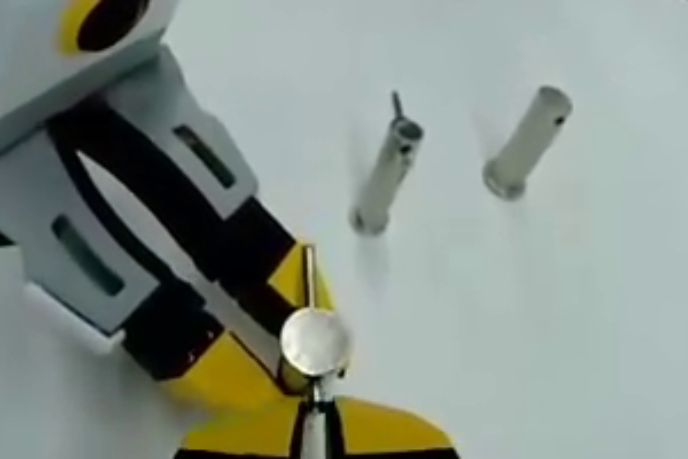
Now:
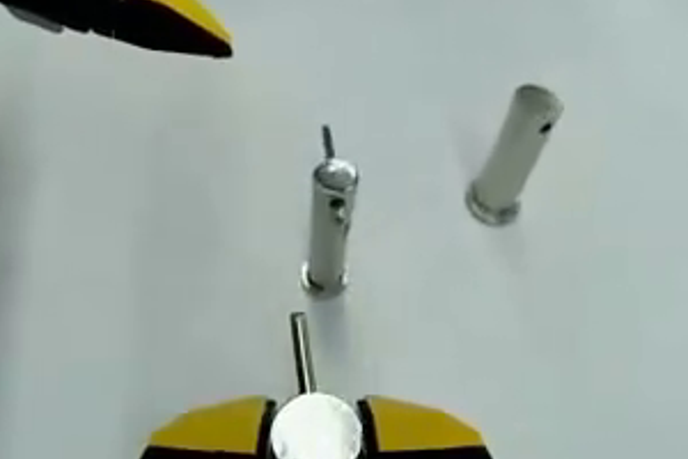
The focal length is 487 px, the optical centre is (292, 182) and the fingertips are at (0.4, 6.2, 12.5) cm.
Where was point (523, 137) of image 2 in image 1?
[539, 125]
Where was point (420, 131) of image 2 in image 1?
[447, 114]
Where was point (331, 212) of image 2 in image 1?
[400, 156]
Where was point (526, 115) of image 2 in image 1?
[544, 107]
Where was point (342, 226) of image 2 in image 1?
[404, 170]
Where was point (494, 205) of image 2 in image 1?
[506, 181]
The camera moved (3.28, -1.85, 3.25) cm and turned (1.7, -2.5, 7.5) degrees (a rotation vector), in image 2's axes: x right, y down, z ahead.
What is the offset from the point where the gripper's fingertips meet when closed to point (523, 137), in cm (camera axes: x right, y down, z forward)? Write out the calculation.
Same point in image 1: (539, 125)
Lens distortion: too large to triangulate
Depth: about 17.0 cm
Right of the camera: about 8.8 cm
Down from the camera: about -1.7 cm
Offset = (right, down, depth) - fingertips = (8.8, -1.7, 17.0) - (0.4, 6.2, 12.5) = (8.4, -7.9, 4.5) cm
Would the fingertips close on that exact spot? no
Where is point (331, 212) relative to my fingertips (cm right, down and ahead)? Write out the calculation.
Same point in image 1: (400, 156)
Lens distortion: small
With the camera's turn undone = (400, 156) rotated by (-1.7, 2.5, -7.5) degrees = (419, 155)
Parallax in x = 419 - 331 = 88 px
Pixels from centre = 419 - 292 = 127 px
Depth = (focal length * move right - pixels from centre * move ahead) / parallax = (487 * 3.28 - 127 * 3.25) / 88 = (1597.36 - 412.75) / 88 = 1184.61 / 88 = 13.5 cm
Right of the camera = (x - centre x) * depth / focal length = (331 - 292) * 13.5 / 487 = 1.1 cm
Down from the camera = (y - centre y) * depth / focal length = (212 - 182) * 13.5 / 487 = 0.8 cm
Offset = (right, down, depth) - fingertips = (1.1, 0.8, 13.5) - (0.4, 6.2, 12.5) = (0.7, -5.4, 1.0) cm
Would the fingertips close on that exact spot? no
